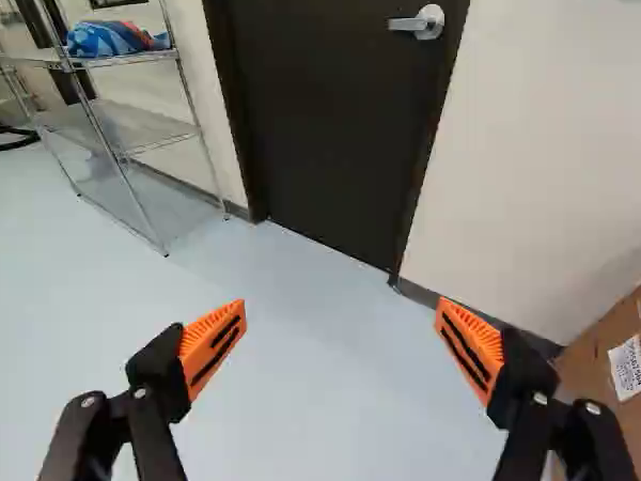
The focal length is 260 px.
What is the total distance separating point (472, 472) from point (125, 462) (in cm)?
103.7

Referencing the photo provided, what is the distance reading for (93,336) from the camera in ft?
3.58

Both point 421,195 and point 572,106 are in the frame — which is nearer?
point 572,106

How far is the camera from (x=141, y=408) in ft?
0.32

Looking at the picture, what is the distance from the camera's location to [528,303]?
0.89 meters

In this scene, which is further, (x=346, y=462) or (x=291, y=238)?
(x=291, y=238)

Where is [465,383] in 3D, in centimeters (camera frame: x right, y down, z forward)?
(53.5, 52.9, 90.1)

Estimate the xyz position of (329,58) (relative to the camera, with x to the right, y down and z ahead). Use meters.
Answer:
(0.032, -0.641, 0.908)

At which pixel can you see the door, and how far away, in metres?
(325, 119), 1.047 metres

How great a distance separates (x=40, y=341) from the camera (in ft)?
3.52

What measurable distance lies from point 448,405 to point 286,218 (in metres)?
1.21

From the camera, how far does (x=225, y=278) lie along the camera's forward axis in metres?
1.34

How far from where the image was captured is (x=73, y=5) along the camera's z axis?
1.55m

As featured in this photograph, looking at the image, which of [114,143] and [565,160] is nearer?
[565,160]

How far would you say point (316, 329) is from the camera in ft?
3.58

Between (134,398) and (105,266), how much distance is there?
170.2 centimetres

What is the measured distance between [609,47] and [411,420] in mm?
1088

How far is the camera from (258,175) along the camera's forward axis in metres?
1.51
